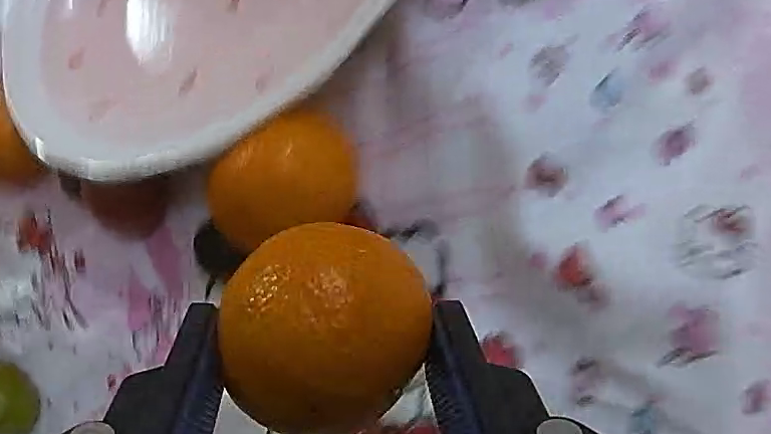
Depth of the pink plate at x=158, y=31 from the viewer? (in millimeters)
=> Approx. 245 mm
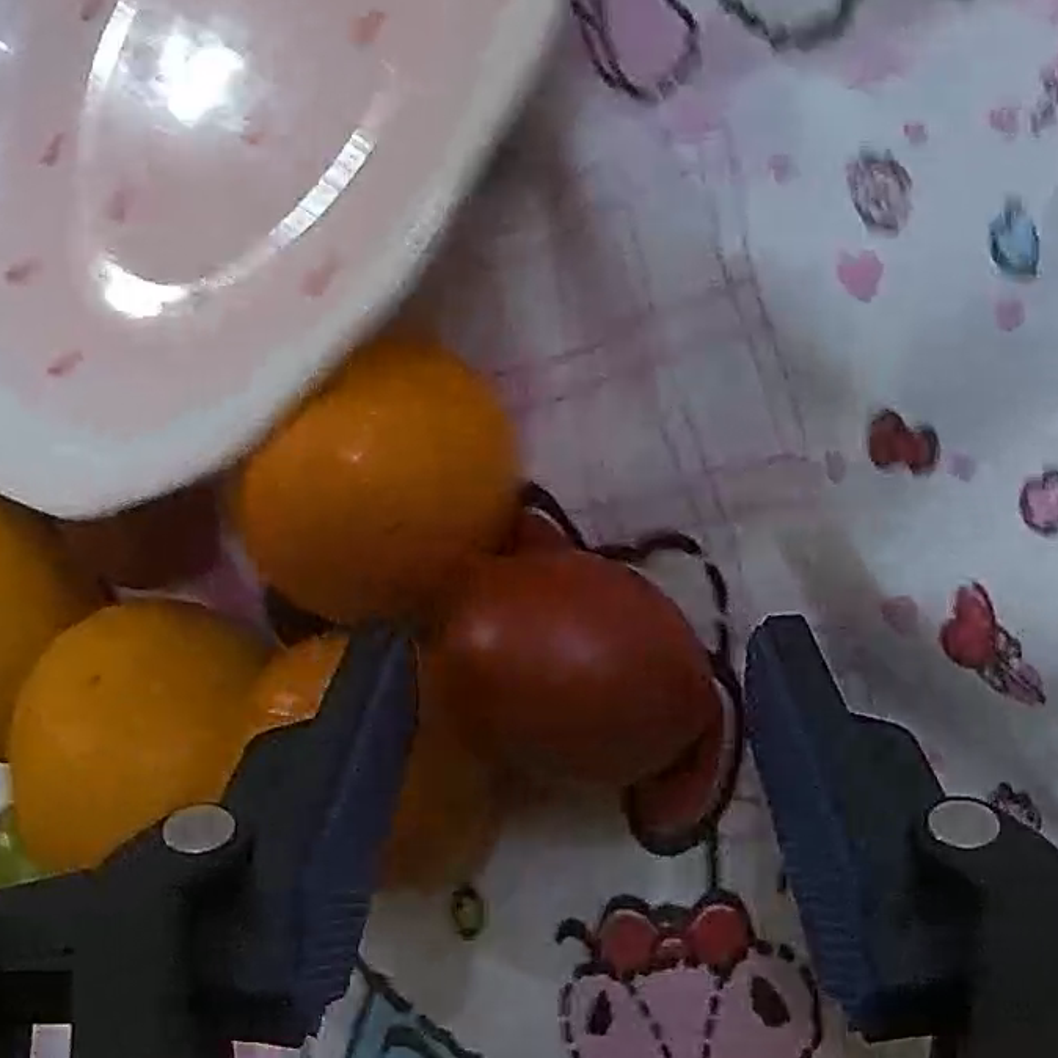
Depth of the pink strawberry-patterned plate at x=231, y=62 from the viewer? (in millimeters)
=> Approx. 189 mm
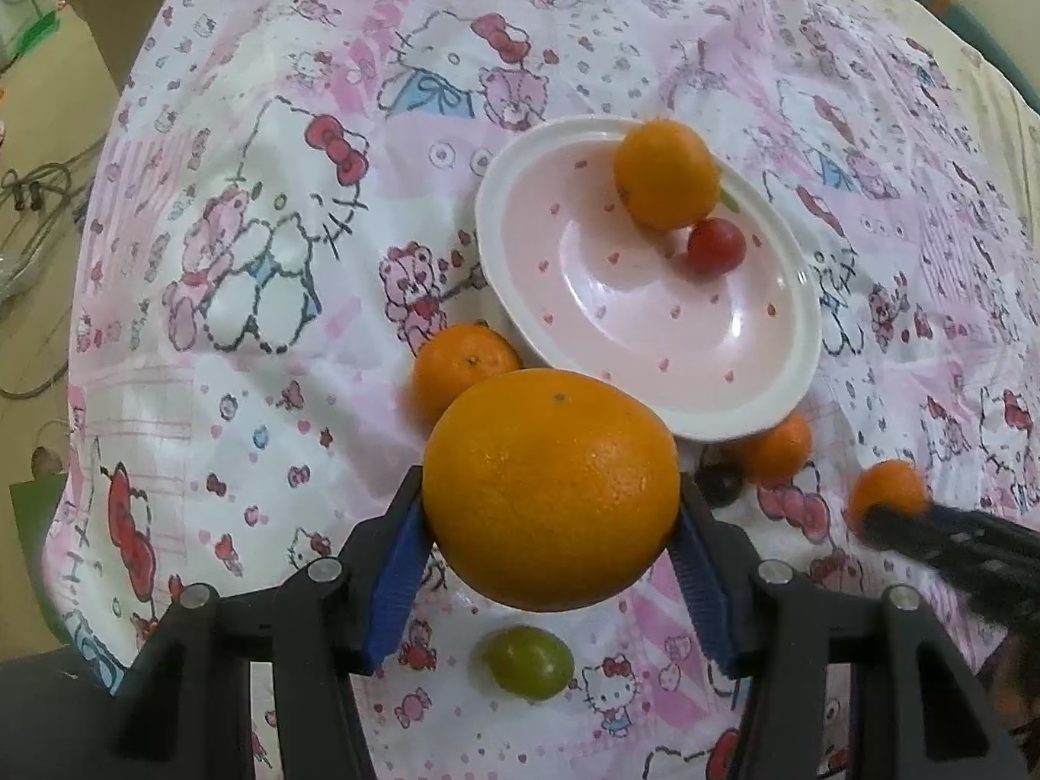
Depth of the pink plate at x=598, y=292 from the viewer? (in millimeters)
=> Approx. 235 mm
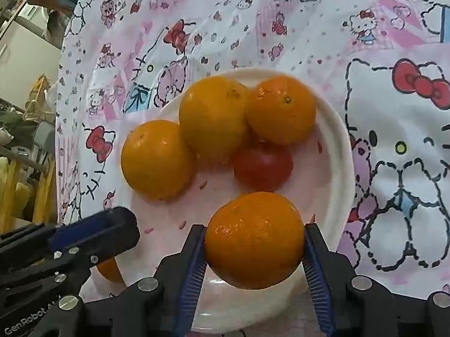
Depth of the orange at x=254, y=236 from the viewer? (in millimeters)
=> Approx. 99 mm
